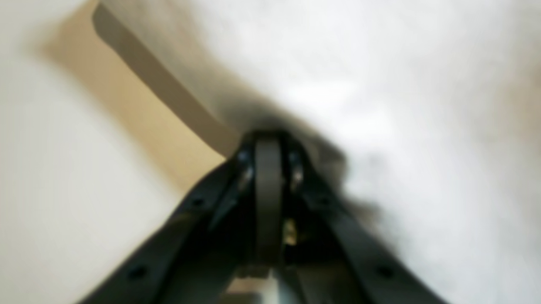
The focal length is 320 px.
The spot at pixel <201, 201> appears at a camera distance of 8.7 centimeters.
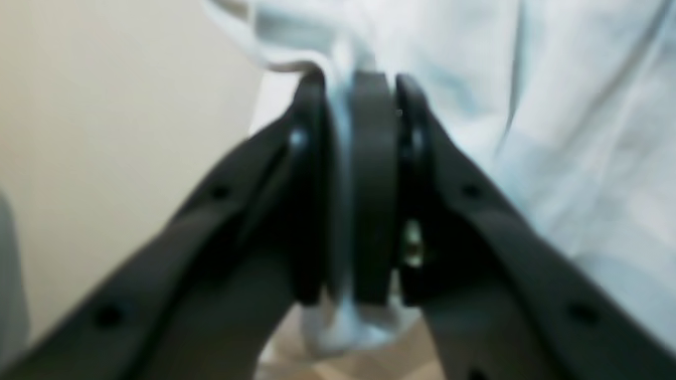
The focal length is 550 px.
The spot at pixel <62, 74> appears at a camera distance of 32.7 centimeters.
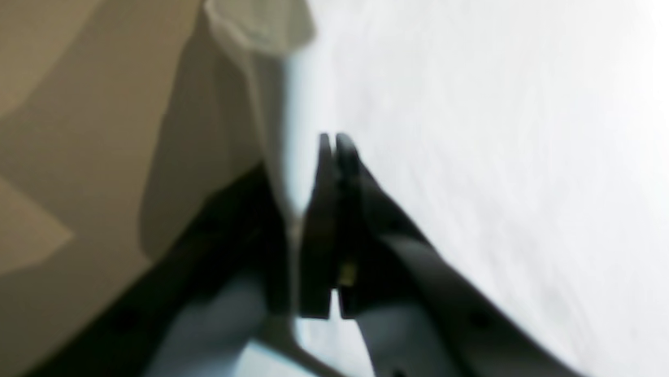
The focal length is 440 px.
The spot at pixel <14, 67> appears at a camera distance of 8.5 centimeters.
